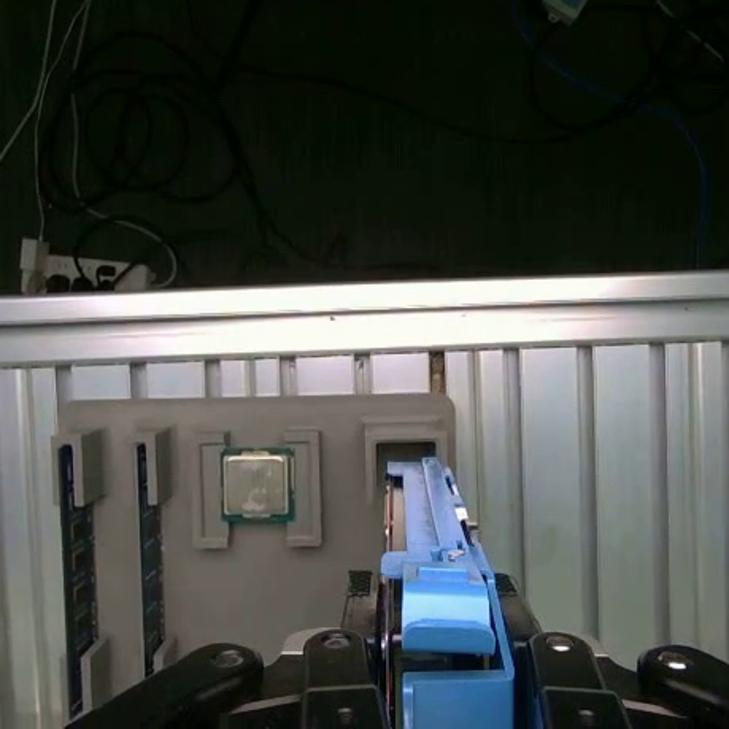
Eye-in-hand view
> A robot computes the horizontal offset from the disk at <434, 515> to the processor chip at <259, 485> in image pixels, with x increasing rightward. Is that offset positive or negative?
negative
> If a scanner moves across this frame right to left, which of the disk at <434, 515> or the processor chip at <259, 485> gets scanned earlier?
the disk
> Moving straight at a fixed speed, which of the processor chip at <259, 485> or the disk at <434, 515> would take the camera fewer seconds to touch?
the disk
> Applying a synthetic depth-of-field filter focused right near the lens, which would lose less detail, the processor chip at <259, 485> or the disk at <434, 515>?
the disk
